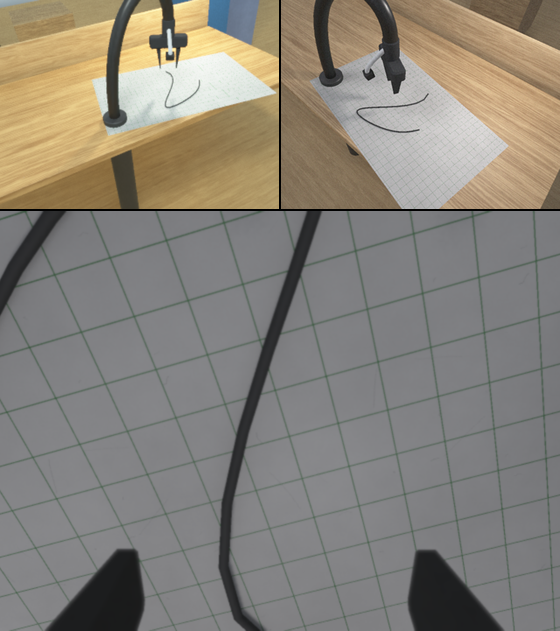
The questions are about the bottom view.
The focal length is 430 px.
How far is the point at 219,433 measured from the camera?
19.0cm

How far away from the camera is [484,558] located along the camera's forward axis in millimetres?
218

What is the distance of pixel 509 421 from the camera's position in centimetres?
19.0

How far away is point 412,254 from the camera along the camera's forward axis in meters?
0.163

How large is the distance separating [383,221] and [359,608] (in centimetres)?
19.0

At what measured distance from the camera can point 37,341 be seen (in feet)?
0.568

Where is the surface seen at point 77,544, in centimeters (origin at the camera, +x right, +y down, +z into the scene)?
(-9.9, 6.0, 21.1)

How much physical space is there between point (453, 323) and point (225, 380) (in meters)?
0.097

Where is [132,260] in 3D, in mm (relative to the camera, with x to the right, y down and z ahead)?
(-55, -61, 162)

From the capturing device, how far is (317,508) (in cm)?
20.5

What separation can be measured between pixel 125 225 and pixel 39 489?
124 mm

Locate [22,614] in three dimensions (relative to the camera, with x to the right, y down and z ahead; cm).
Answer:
(-13.5, 10.1, 22.7)

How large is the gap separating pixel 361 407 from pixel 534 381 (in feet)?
0.247

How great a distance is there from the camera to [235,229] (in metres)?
0.159

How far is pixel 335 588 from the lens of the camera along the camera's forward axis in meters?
0.224

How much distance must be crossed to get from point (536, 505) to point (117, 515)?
20.3cm

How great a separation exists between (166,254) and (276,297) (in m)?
0.045

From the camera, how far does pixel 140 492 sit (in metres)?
0.200

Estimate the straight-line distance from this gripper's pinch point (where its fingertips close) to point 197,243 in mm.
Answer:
124
